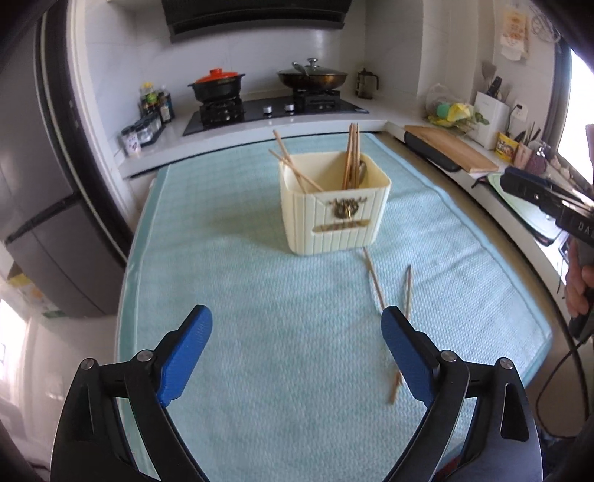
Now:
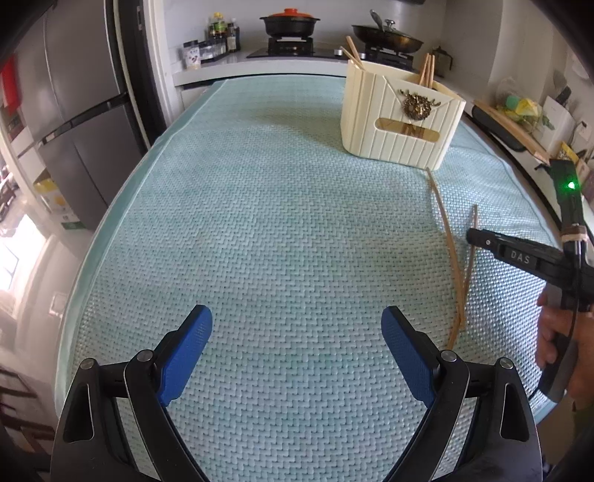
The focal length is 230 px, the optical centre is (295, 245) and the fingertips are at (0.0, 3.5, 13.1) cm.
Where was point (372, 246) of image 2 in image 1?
[326, 342]
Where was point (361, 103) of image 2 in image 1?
[297, 218]
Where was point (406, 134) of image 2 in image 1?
[340, 229]
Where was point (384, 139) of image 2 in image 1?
[322, 239]
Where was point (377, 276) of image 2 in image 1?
[334, 363]
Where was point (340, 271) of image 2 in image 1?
[308, 368]
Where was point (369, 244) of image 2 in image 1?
[324, 342]
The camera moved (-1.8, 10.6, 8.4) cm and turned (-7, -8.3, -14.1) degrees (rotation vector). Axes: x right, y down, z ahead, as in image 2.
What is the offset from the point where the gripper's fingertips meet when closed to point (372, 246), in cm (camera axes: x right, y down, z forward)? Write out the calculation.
Same point in image 1: (326, 342)
Lens distortion: too large to triangulate
Estimated depth ~ 20.9 cm
Right of the camera ~ 7.3 cm
Down from the camera ~ 0.1 cm
From the fingertips = (right, down, depth) - fingertips = (7.3, 0.1, 20.9) - (0.0, 3.5, 13.1) = (7.3, -3.4, 7.8) cm
Would the fingertips close on that exact spot? no
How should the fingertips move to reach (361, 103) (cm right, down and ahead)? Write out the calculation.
Same point in image 1: (297, 218)
Lens distortion: too large to triangulate
Estimated depth ~ 23.7 cm
Right of the camera ~ 8.2 cm
Down from the camera ~ -17.6 cm
From the fingertips = (right, down, depth) - fingertips = (8.2, -17.6, 23.7) - (0.0, 3.5, 13.1) = (8.2, -21.1, 10.6) cm
Would the fingertips close on that exact spot? no
